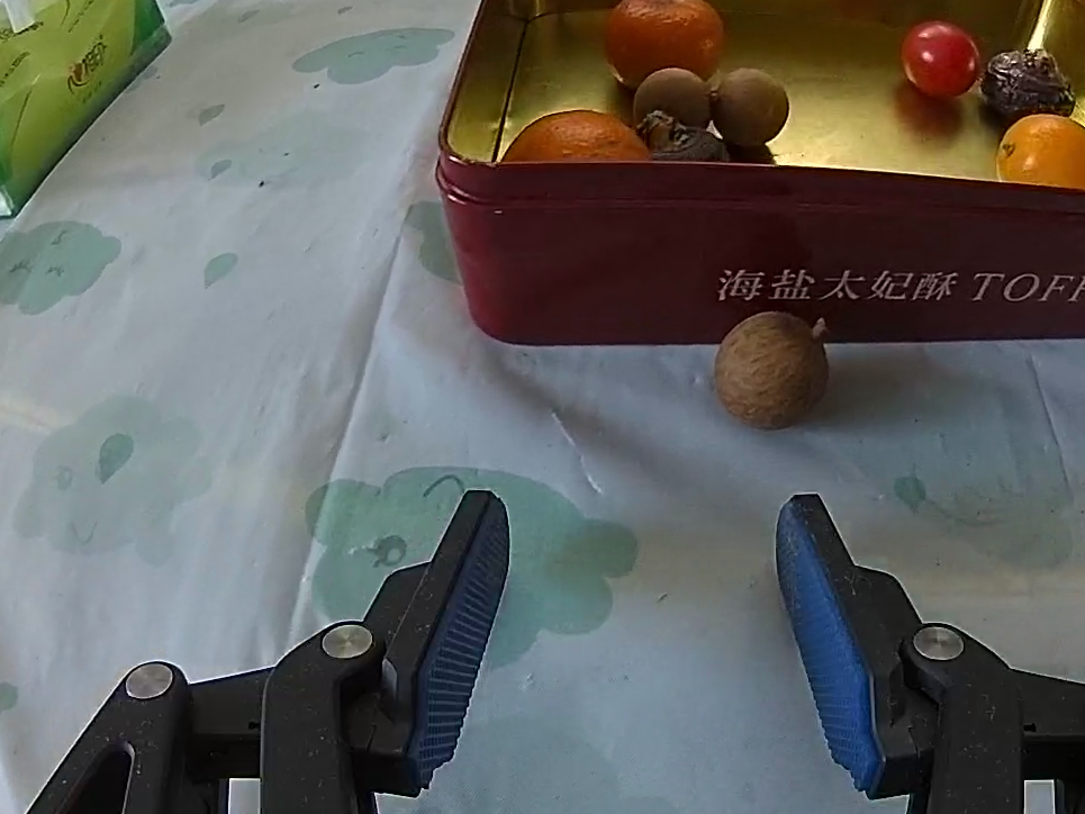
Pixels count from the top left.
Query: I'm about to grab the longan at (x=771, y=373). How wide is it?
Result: 24 millimeters
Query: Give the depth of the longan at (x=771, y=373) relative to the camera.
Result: 136 millimeters
